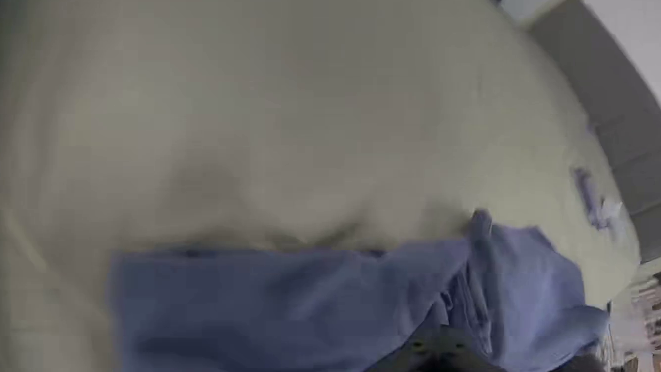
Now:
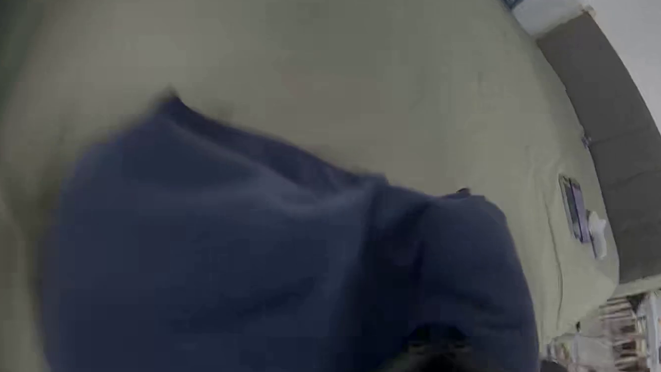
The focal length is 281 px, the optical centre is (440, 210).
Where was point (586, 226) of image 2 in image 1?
[601, 213]
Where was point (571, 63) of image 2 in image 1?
[567, 50]
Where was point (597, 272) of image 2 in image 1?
[617, 256]
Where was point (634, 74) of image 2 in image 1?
[630, 49]
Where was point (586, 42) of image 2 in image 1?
[578, 27]
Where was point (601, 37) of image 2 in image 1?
[592, 20]
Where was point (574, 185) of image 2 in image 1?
[585, 174]
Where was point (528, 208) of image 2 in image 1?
[542, 207]
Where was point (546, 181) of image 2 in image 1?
[557, 176]
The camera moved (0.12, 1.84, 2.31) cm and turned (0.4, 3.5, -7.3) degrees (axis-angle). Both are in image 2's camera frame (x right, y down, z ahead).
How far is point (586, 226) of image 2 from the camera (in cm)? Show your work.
Match in image 1: (601, 213)
Lens distortion: too large to triangulate
Depth ≈ 66.1 cm
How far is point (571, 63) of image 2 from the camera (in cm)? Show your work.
Match in image 1: (567, 50)
Lens distortion: too large to triangulate
Depth ≈ 97.2 cm
